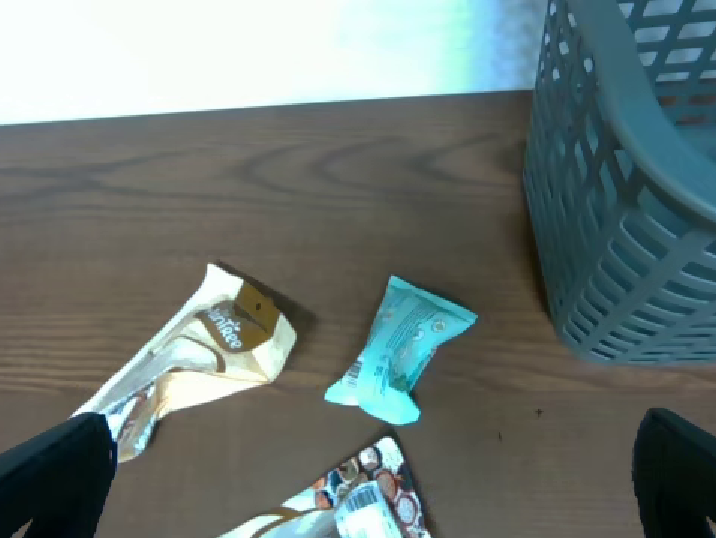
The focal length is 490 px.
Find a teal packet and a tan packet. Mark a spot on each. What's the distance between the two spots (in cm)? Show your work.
Teal packet: at (421, 321), depth: about 40.2 cm
Tan packet: at (214, 354), depth: about 38.9 cm
Offset in the image plane: about 16.9 cm
Depth offset = 40.2 - 38.9 = 1.3 cm
Straight-line distance = sqrt(offset in the image plane^2 + depth offset^2) = sqrt(16.9^2 + 1.3^2) = 16.9 cm
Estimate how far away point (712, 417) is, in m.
0.381
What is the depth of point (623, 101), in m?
0.186
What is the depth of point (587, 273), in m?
0.298
